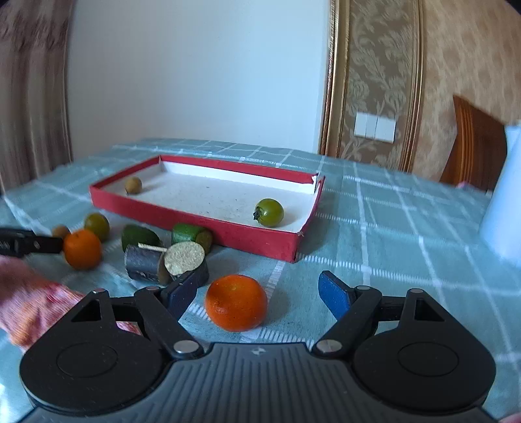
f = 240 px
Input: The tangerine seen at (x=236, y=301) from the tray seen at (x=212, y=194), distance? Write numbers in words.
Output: Twenty-four centimetres.
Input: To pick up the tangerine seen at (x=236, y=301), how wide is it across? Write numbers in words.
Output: Four centimetres.
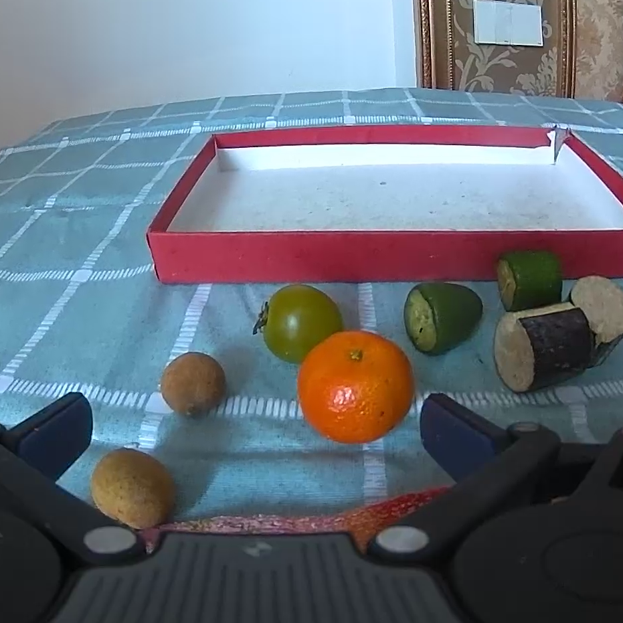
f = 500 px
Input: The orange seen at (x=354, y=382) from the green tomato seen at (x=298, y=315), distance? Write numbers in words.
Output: Five centimetres.
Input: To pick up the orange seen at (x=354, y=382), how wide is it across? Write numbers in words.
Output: Four centimetres.
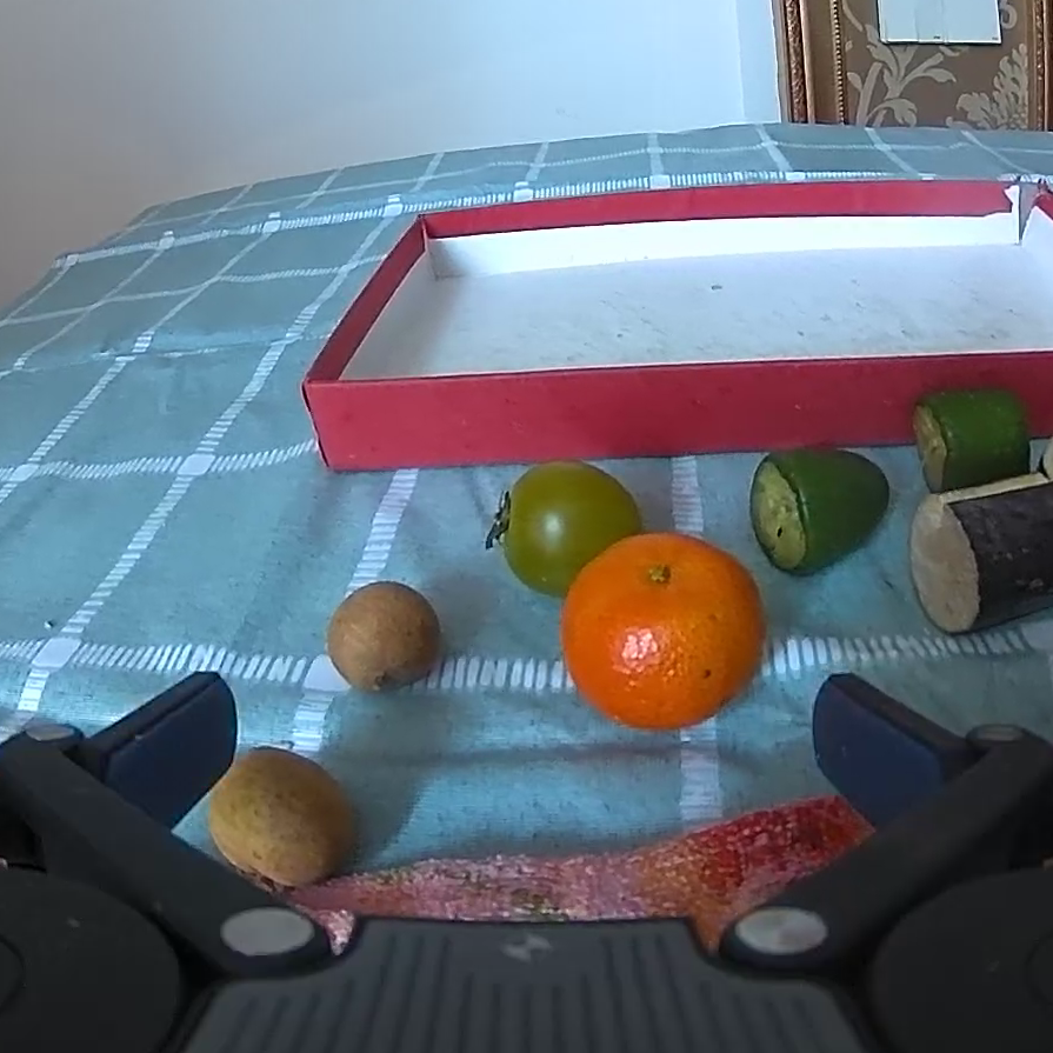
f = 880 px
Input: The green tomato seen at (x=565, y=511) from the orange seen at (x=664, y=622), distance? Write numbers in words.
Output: Five centimetres.
